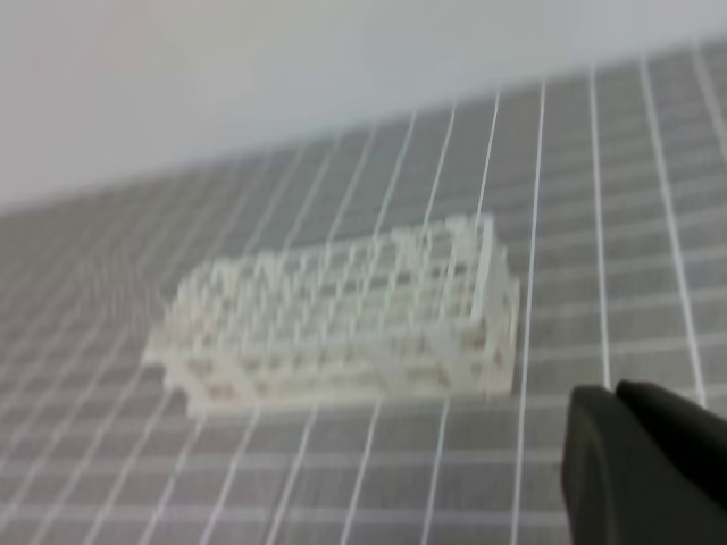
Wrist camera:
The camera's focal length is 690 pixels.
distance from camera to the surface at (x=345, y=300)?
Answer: 0.449 m
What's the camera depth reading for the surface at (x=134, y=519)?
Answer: 0.460 m
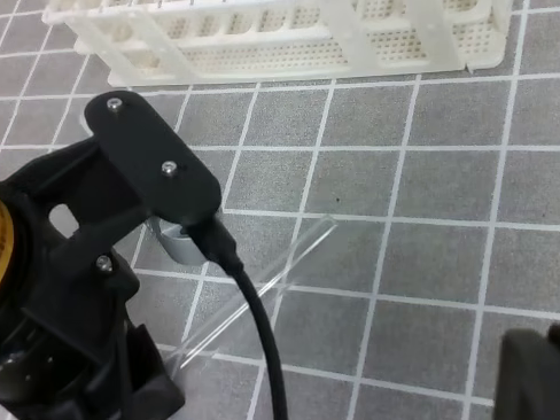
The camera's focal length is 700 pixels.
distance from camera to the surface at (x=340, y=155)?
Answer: 0.357 m
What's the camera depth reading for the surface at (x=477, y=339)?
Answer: 0.288 m
